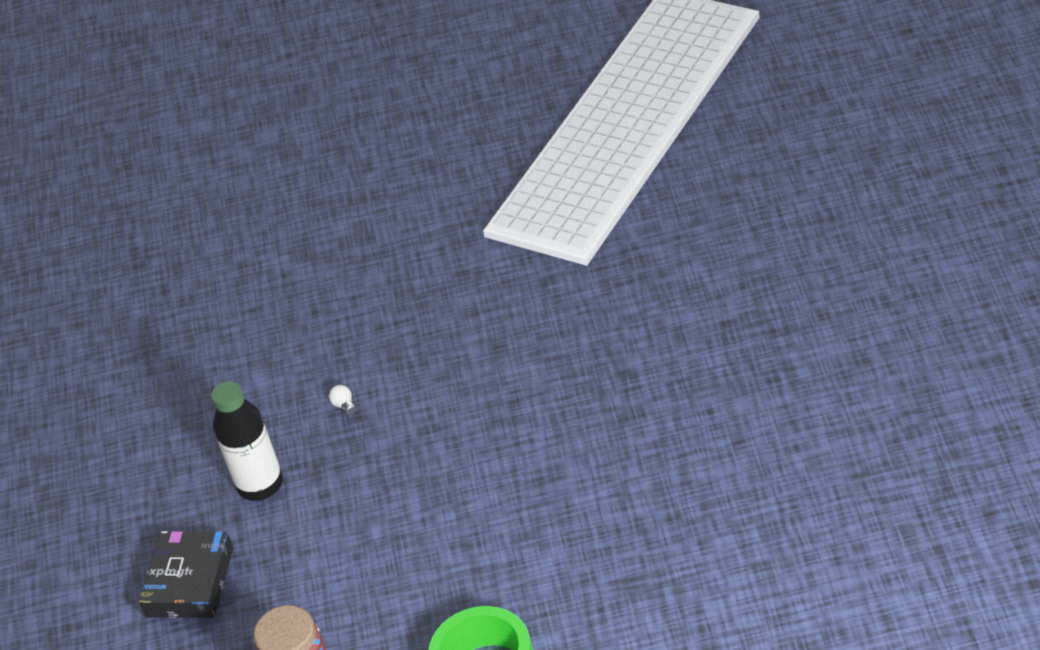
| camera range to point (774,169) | 9.4ft |
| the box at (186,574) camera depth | 8.4ft |
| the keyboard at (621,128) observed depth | 9.6ft |
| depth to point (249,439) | 8.5ft |
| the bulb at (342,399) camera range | 8.9ft |
